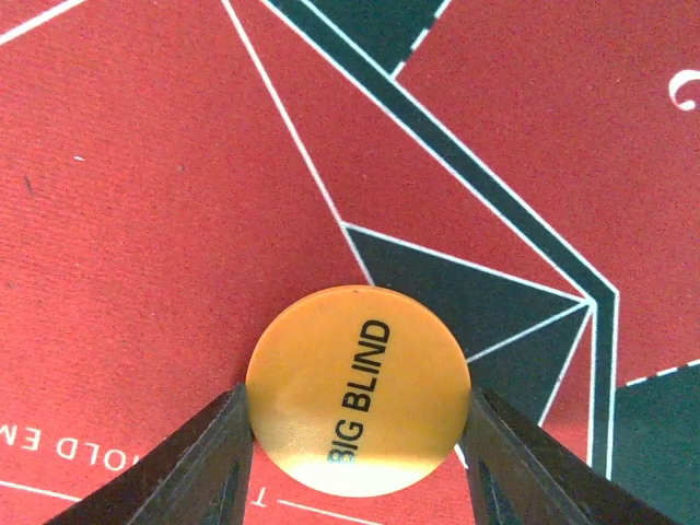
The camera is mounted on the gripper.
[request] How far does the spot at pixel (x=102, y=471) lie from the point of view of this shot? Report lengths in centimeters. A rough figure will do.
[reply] approx. 10cm
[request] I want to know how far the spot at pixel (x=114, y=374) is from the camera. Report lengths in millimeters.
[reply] approx. 93mm
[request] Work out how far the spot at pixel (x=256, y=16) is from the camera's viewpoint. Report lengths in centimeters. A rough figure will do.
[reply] approx. 8cm
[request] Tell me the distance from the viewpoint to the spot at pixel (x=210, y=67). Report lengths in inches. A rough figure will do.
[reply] approx. 3in
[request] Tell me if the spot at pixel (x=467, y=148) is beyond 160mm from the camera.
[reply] nope
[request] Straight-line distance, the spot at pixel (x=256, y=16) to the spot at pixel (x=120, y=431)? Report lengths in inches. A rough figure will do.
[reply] approx. 4in
